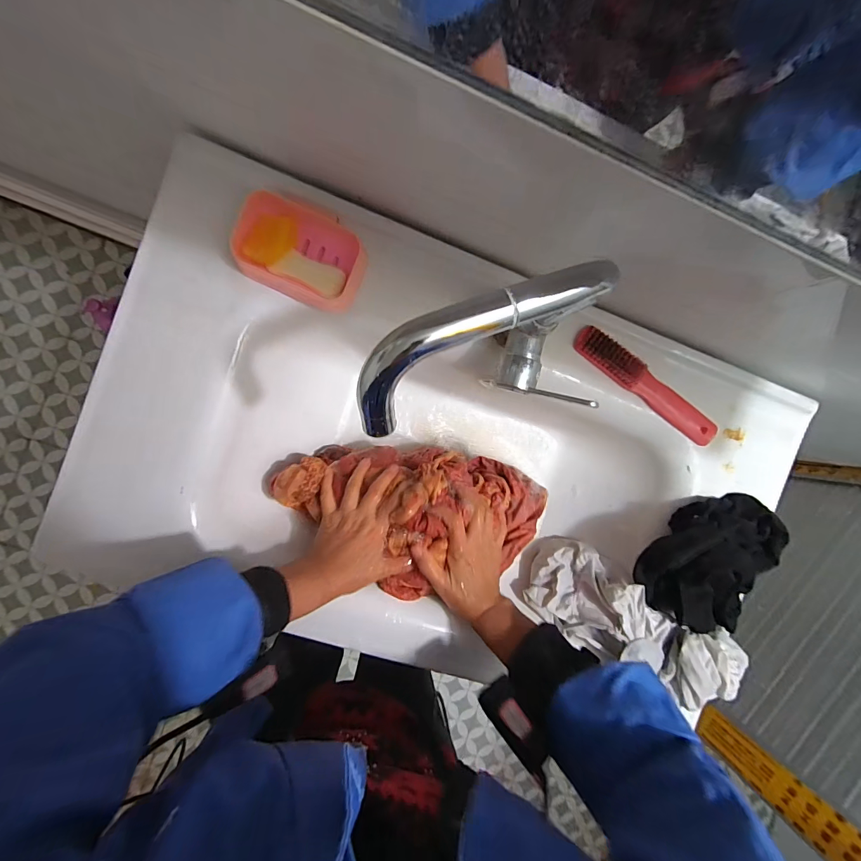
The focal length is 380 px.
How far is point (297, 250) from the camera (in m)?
0.384
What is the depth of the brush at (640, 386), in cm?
46.7
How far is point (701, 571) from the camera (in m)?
0.442
